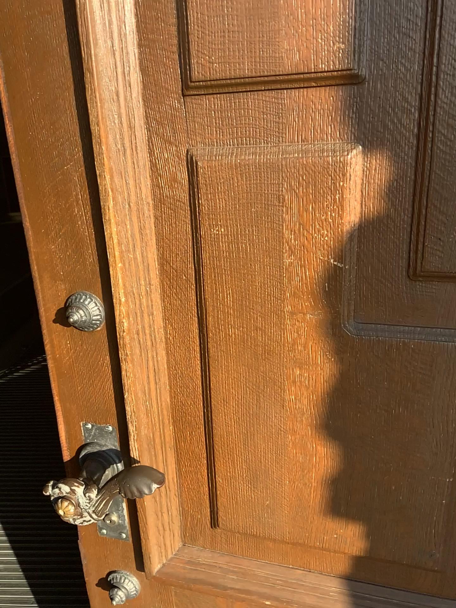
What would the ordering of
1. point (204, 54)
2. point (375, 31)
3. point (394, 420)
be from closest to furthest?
point (375, 31) → point (204, 54) → point (394, 420)

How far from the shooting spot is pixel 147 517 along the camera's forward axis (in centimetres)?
82

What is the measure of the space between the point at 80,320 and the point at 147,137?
276 millimetres

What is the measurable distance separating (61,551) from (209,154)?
1759 millimetres

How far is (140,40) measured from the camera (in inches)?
23.3

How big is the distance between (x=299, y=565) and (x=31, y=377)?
8.86 feet

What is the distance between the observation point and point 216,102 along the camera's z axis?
59 centimetres

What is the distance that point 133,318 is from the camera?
70 cm

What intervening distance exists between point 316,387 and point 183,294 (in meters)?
0.22

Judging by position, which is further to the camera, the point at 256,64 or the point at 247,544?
the point at 247,544

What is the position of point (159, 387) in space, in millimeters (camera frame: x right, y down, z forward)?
(-101, 133, 750)

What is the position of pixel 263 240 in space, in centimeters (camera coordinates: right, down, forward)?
(4, -7, 62)

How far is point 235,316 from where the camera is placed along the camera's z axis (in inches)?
26.0

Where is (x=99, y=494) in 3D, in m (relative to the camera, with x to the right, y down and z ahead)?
(-0.19, 0.29, 0.74)

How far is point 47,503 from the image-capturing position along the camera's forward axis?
2.12 m

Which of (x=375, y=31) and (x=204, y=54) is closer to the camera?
(x=375, y=31)

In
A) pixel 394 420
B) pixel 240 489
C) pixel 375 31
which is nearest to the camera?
pixel 375 31

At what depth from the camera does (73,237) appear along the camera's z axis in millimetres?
696

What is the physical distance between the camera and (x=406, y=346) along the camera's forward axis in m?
0.61

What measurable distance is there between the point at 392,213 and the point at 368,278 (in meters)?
0.08

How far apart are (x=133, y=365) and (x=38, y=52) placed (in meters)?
0.42

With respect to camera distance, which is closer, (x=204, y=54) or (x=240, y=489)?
(x=204, y=54)

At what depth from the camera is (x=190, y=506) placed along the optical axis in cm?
81
